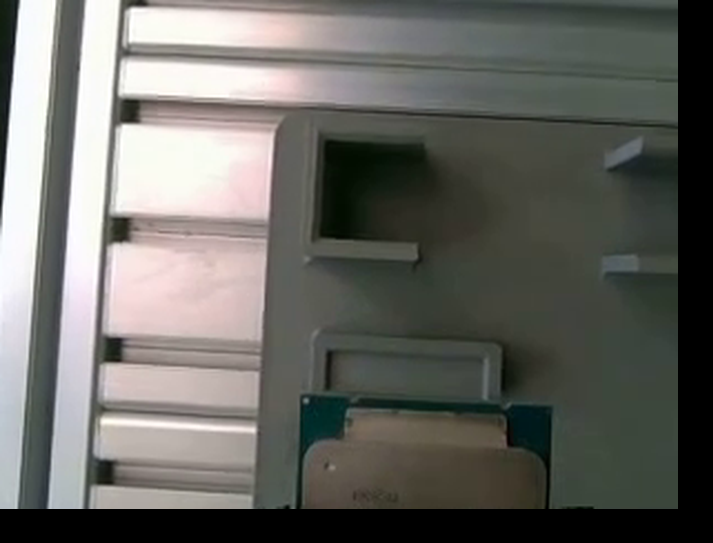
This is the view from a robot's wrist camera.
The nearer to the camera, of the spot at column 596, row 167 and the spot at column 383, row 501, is the spot at column 383, row 501.
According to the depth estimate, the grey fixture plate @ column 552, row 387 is 282 mm from the camera.
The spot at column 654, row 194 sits 280 mm from the camera.
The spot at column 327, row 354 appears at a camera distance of 275 mm.
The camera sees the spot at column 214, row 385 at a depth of 294 mm.
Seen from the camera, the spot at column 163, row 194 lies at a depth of 296 mm.
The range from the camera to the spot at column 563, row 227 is 282 mm.
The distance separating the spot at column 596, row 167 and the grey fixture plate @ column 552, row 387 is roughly 72 mm.
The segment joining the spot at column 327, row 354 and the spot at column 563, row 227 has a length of 85 mm.
